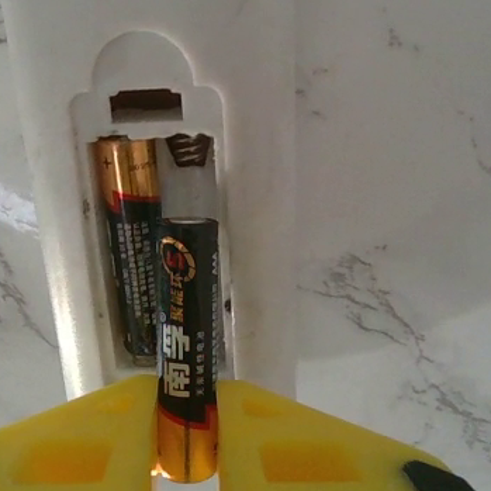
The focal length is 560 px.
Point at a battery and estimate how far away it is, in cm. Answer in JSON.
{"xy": [189, 241], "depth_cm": 8.5}
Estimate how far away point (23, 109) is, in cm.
9.4
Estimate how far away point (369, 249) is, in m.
0.12
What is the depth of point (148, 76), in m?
0.09
